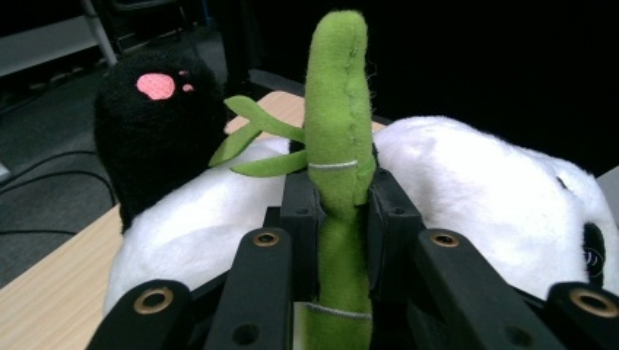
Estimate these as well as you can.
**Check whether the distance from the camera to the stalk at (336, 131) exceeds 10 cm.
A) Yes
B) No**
B

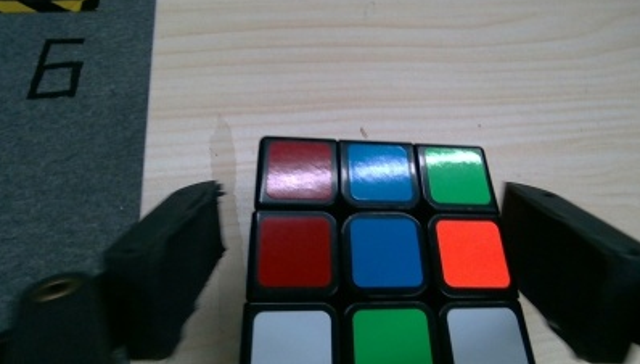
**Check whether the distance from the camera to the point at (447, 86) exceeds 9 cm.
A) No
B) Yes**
B

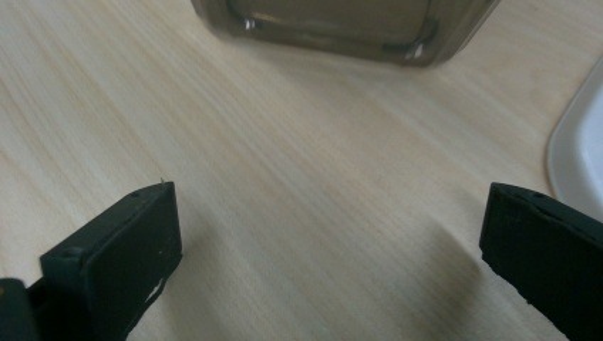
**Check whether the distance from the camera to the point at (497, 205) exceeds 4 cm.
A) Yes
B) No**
A

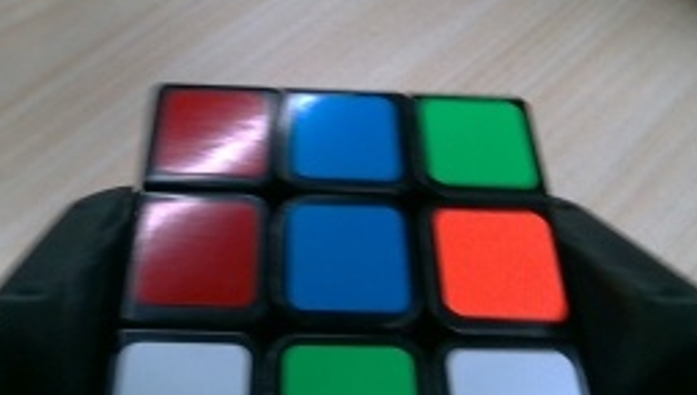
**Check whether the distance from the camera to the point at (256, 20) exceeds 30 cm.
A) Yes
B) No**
B

